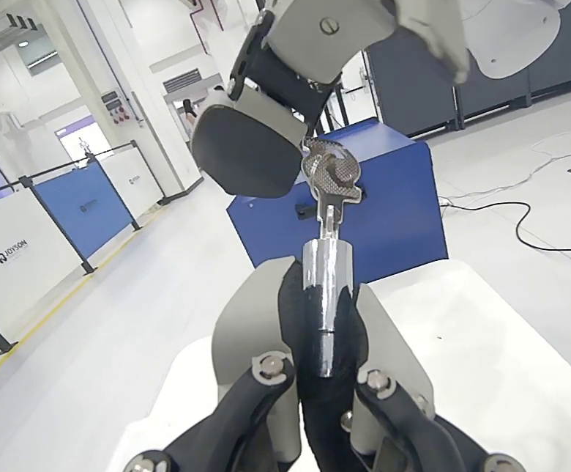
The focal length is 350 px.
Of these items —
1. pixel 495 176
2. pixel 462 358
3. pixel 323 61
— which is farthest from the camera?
pixel 495 176

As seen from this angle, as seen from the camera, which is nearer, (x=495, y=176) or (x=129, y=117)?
(x=495, y=176)

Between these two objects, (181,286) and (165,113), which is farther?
(165,113)

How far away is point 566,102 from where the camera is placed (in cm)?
346.1

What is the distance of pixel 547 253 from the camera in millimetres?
1481

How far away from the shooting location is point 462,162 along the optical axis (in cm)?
298.9

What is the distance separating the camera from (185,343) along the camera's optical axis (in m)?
1.960

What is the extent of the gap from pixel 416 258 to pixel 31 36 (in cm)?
690.5

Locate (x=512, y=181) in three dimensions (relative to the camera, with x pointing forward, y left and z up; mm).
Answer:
(2303, -1550, 390)

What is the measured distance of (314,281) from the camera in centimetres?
12.3

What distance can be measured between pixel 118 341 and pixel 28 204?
2.399 meters

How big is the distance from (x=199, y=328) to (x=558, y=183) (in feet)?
7.767

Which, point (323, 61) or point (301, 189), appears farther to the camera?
point (301, 189)

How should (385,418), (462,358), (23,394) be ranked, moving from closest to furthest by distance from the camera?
(385,418) < (462,358) < (23,394)

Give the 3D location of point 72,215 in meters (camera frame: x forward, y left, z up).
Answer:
(4.415, 2.498, 0.235)

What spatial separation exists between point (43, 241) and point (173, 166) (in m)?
2.992

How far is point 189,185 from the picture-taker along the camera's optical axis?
22.719ft

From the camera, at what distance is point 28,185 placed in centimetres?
405.8

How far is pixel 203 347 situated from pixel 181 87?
749.3cm

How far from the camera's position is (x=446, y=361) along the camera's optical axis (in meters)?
0.425

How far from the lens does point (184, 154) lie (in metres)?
6.901

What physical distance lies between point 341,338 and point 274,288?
28mm

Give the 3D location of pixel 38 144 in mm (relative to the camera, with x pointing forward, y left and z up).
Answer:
(6117, 3921, 1435)
